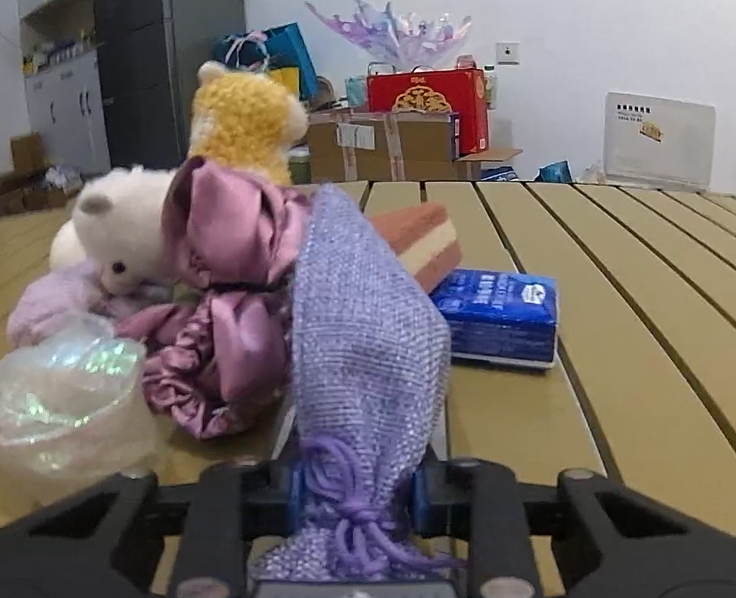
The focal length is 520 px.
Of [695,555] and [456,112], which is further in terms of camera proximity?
[456,112]

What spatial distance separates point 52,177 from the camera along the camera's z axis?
106.10 inches

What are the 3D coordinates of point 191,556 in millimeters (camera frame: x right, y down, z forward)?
(-24, 35, 62)

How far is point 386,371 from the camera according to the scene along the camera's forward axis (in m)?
0.12

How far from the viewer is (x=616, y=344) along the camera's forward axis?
24.1 cm

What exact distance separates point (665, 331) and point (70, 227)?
0.37m

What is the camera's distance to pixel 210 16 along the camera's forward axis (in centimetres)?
204.9

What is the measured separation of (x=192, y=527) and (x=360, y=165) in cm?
163.8

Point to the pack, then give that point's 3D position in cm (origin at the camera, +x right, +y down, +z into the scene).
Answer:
[502,316], at (5.7, 0.7, 21.6)

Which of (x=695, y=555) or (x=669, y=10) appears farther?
(x=669, y=10)

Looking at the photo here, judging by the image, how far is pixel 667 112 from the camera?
1.64 meters

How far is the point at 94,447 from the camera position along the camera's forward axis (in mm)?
130

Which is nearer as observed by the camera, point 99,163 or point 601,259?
point 601,259

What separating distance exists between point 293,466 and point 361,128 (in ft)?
5.21

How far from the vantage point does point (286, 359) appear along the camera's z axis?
19.2 centimetres

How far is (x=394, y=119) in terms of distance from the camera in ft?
5.01

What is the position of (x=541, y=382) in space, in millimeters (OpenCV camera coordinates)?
(75, 36, 215)

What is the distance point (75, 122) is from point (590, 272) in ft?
10.62
